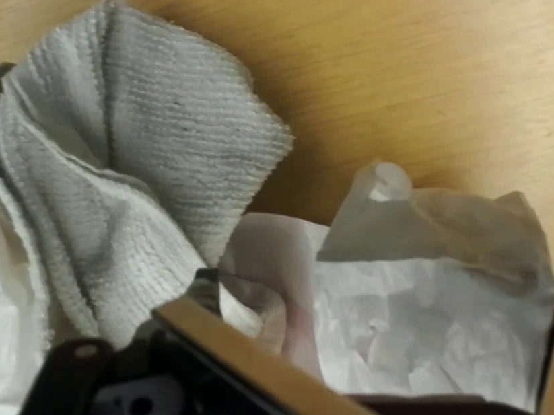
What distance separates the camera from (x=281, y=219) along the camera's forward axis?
29.3cm

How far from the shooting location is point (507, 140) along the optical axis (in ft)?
0.901

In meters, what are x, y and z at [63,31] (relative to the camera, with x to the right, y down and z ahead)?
(-0.100, -0.083, 0.230)

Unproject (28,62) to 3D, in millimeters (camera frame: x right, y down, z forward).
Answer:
(-116, -68, 228)

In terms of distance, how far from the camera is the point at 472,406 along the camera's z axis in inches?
3.70

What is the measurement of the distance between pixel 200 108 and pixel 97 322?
119 millimetres

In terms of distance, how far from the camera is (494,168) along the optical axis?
0.923 feet

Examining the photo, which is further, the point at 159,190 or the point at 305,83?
the point at 305,83

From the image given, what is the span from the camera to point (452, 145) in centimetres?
27.9

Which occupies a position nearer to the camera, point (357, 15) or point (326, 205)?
point (357, 15)

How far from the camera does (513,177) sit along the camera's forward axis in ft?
0.925

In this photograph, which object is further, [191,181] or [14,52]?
[14,52]

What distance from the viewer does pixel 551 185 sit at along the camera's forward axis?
281 millimetres

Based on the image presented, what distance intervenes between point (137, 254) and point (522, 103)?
0.213m

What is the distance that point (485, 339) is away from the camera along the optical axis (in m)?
0.142

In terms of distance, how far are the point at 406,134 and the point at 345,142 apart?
0.034 meters

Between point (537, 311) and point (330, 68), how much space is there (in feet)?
0.573

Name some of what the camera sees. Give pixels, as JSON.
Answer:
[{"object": "bag", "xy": [432, 335]}]
